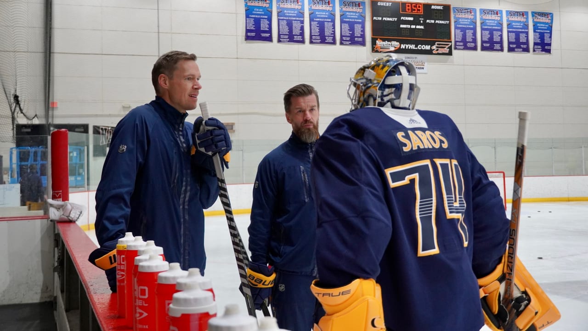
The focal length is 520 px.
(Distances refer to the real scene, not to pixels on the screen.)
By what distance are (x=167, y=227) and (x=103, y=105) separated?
10155mm

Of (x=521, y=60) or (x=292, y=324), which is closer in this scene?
(x=292, y=324)

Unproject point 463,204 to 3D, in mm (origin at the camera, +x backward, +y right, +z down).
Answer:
(-1391, 452, 104)

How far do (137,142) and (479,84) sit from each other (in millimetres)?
13278

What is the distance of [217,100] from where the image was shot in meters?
11.9

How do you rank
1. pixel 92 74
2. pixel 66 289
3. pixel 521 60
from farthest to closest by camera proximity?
pixel 521 60, pixel 92 74, pixel 66 289

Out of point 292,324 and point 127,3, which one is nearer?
point 292,324

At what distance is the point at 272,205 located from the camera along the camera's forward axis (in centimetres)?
238

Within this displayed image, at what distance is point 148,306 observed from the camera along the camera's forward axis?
36.4 inches

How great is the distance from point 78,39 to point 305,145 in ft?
33.1

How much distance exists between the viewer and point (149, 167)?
181 cm

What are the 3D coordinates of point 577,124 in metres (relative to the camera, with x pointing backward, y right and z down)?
(-14.33, 7.79, -1.13)

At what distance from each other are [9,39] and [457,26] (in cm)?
1058

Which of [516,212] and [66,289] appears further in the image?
[66,289]

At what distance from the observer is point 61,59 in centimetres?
1093

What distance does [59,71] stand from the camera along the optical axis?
10.9 metres

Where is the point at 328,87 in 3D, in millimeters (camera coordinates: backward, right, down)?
(-12711, 835, -1900)

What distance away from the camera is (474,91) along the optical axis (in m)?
13.7

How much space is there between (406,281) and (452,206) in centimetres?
24

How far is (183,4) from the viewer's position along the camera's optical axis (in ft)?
38.9

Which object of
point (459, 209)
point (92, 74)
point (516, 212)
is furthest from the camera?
point (92, 74)

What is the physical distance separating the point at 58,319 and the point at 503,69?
43.0ft

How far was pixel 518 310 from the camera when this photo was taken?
62.7 inches
